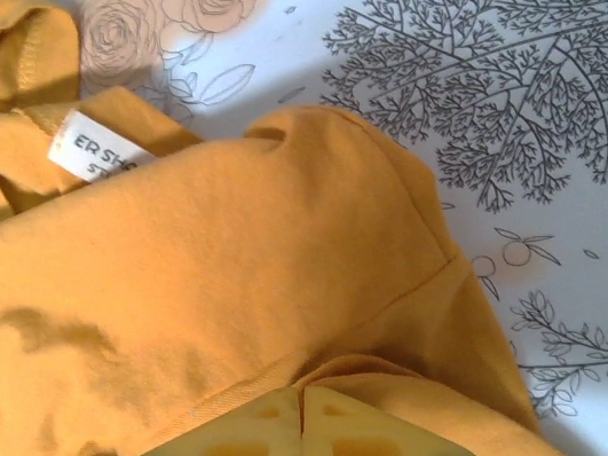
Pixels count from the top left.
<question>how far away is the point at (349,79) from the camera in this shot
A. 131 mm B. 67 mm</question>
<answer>A.</answer>
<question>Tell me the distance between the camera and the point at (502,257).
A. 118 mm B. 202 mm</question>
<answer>A.</answer>
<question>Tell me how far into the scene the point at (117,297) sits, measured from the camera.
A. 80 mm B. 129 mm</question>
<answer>B.</answer>
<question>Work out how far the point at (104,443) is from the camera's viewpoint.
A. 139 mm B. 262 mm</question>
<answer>A.</answer>
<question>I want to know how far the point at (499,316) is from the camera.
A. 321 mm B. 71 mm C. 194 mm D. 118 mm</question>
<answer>D.</answer>
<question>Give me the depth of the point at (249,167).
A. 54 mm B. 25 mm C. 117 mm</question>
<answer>C.</answer>
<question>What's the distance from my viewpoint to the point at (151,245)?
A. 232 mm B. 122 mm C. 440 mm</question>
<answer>B.</answer>
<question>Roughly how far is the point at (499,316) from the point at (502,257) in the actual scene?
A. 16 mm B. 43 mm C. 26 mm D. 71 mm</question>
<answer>A.</answer>
